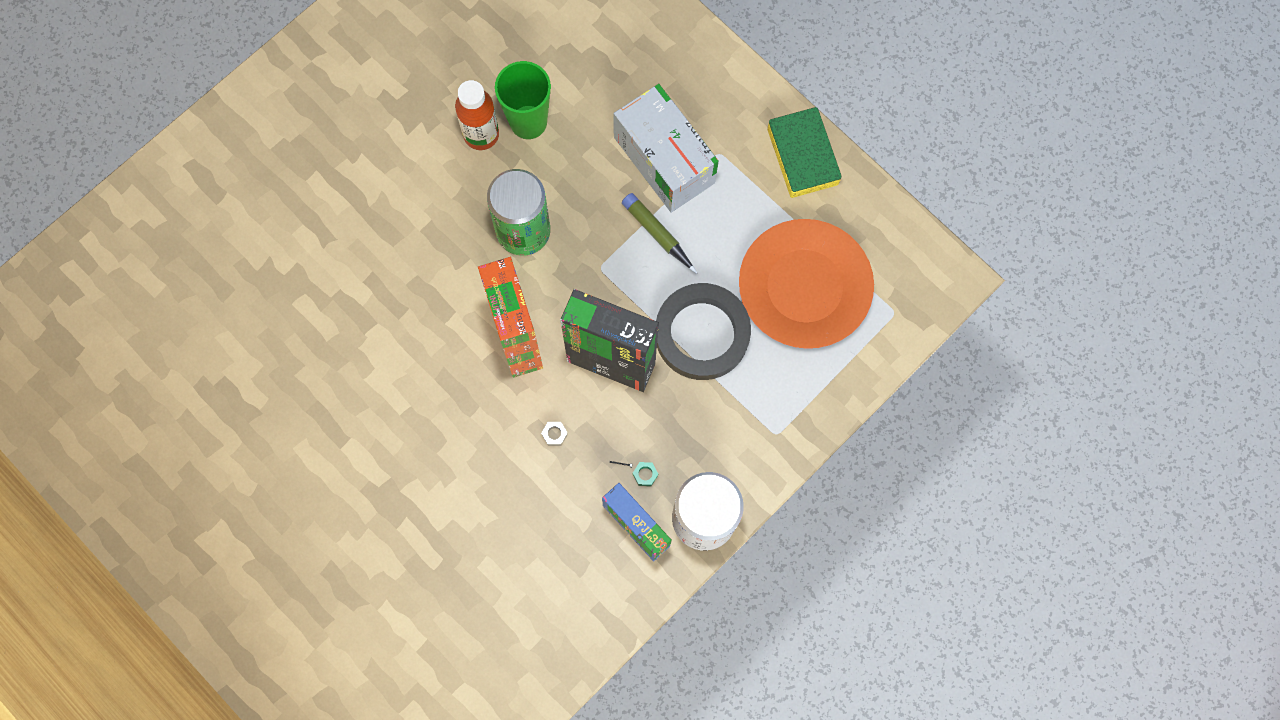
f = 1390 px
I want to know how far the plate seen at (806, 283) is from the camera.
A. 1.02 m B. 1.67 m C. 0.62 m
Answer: B
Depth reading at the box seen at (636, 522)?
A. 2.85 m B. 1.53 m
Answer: B
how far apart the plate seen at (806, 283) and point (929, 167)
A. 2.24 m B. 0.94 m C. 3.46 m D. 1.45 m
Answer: B
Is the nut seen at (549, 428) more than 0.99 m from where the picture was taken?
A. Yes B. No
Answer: A
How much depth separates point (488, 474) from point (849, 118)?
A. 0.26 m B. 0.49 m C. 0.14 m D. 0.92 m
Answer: D
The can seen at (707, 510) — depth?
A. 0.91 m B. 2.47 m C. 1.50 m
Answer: C
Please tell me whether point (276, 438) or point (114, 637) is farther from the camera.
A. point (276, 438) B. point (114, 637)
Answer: A
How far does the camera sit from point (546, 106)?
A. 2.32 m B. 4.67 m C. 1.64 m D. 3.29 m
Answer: C
